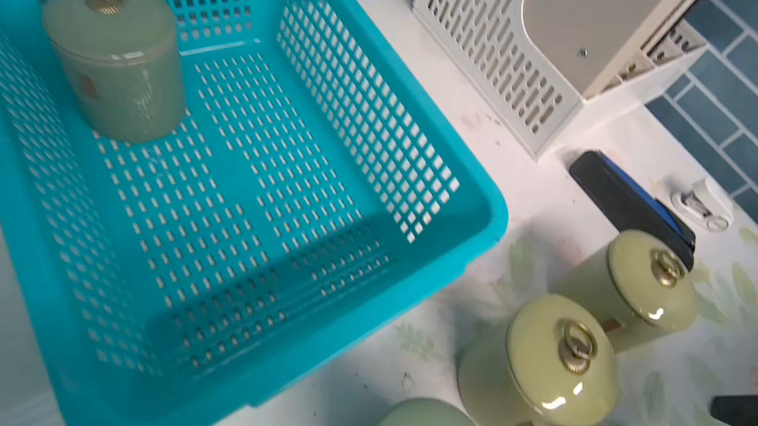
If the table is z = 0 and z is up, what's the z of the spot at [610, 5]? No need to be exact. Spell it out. Seventeen centimetres
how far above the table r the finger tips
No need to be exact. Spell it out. Twenty-two centimetres
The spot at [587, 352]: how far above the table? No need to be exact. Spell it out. Ten centimetres
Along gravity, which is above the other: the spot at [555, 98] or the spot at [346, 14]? The spot at [346, 14]
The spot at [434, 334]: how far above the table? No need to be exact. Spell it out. Zero centimetres
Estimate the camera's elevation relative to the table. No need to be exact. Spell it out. Thirty-two centimetres
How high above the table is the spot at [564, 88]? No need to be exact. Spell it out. Nine centimetres
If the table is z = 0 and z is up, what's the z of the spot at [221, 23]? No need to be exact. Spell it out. Three centimetres
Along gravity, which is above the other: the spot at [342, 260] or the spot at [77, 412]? The spot at [77, 412]
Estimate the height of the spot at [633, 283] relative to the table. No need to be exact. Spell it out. Nine centimetres
